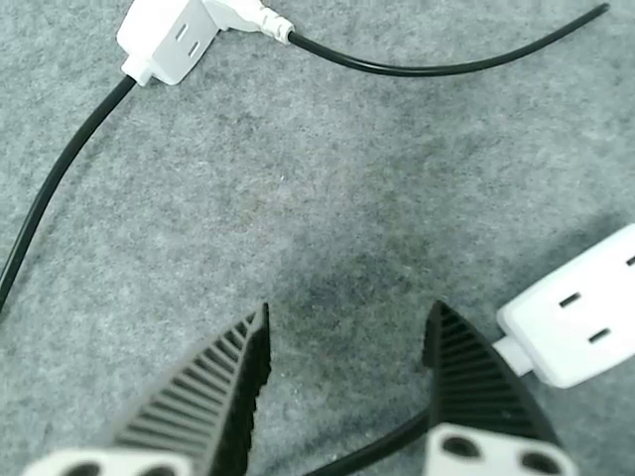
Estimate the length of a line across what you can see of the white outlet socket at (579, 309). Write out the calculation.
Real size ≈ 3.1 cm
Edge pixels: (555, 271), (615, 365)
Size in pixels = √((615 − 555)² + (365 − 271)²) = 112 px
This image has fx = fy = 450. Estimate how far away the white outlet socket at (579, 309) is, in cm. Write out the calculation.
Depth = focal length × real size ÷ size in pixels = 450 × 3.1 ÷ 112 = 12.5 cm
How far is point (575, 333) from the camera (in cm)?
13.1
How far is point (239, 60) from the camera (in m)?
0.181
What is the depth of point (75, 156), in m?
0.188
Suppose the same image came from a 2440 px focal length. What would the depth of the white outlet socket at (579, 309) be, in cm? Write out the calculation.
Depth = focal length × real size ÷ size in pixels = 2440 × 3.1 ÷ 112 = 67.5 cm
